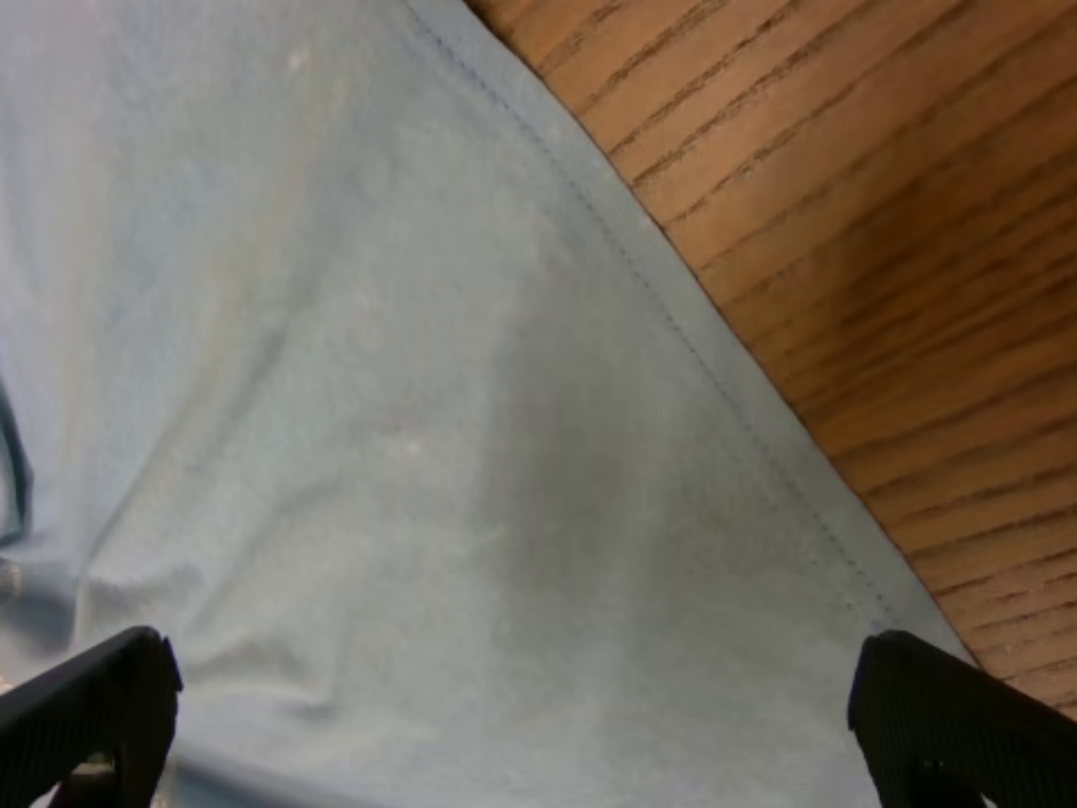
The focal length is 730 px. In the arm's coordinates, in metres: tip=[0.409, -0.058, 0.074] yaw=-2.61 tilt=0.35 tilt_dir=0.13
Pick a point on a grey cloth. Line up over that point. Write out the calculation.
Grey cloth: pixel (328, 407)
Where the gripper would land: (628, 455)
Offset right in the picture ≈ -0.081 m
Offset up in the picture ≈ 0.002 m
Picture right, in the arm's axes = (cos(yaw), sin(yaw)) = (cos(-2.61), sin(-2.61)) = (-0.862, -0.507)
Picture up, in the arm's axes = (-sin(yaw), cos(yaw)) = (0.507, -0.862)
Move = offset right * picture right + offset up * picture up = -0.081 * (-0.862, -0.507) + 0.002 * (0.507, -0.862) = (0.071, 0.039) m
Goal = tip + move = (0.409, -0.058) + (0.071, 0.039) = (0.480, -0.019) m
Length of the move = sqrt(0.071^2 + 0.039^2) = 0.081 m
Lined up before moving (within 0.02 m)? 0.081 >= 0.02, so no
